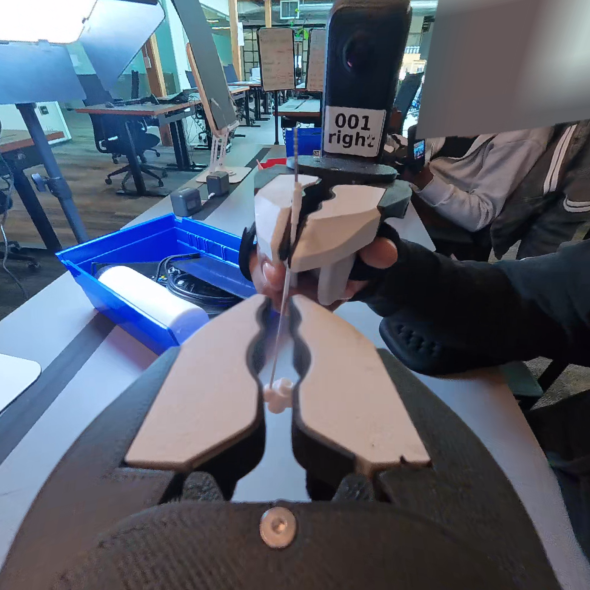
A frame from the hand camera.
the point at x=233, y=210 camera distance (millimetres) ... 889
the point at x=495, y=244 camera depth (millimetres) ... 1045
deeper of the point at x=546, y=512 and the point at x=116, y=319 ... point at x=116, y=319
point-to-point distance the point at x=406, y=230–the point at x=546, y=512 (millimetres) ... 624
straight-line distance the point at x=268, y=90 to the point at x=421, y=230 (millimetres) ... 1936
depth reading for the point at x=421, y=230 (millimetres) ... 786
